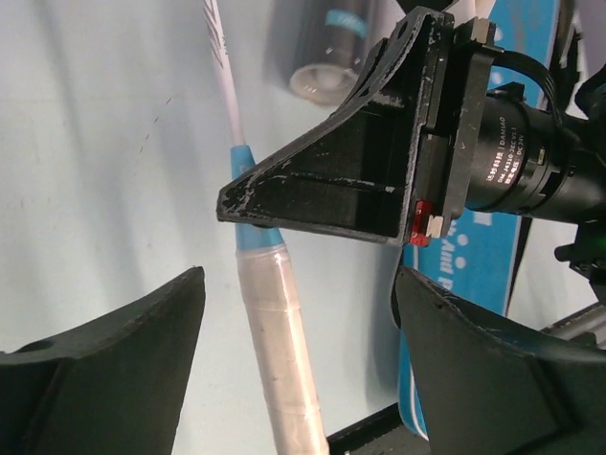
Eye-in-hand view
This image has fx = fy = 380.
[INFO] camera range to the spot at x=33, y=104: 244 mm
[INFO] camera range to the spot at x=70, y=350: 68 mm
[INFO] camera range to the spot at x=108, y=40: 271 mm
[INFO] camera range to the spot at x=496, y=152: 165 mm
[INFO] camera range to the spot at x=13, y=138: 238 mm
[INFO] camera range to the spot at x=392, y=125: 162 mm
